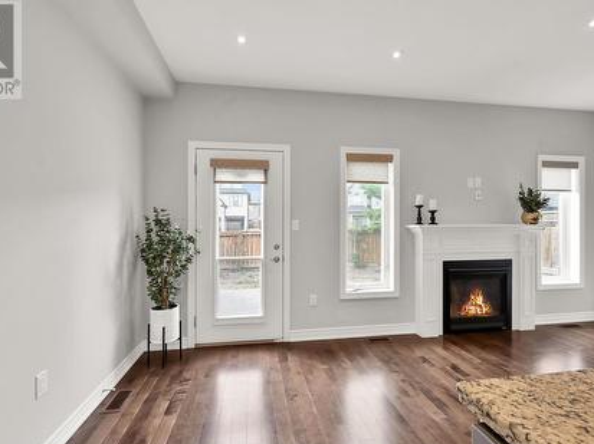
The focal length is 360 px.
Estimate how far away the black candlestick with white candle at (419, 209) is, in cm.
415.6
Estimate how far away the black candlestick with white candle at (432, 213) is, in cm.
417.2
